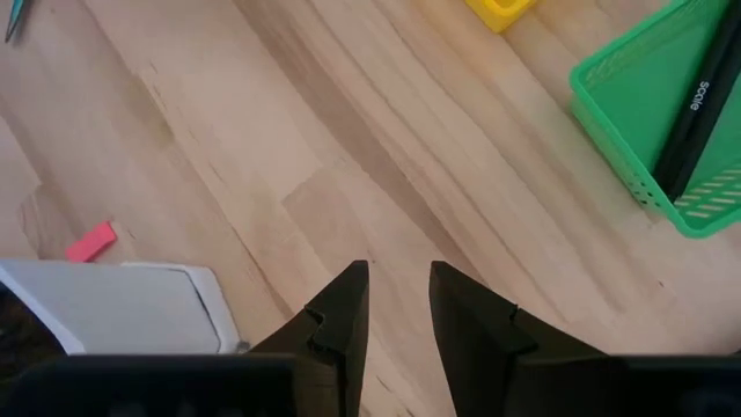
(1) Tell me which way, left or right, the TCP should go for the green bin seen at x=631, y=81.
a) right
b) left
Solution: a
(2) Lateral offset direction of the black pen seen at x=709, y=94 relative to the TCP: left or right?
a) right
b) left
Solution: a
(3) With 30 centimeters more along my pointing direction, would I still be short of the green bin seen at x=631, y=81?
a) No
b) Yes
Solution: a
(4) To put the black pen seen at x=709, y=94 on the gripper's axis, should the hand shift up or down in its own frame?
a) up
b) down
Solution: a
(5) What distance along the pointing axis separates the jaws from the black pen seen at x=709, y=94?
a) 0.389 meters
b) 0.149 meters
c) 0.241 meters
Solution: b
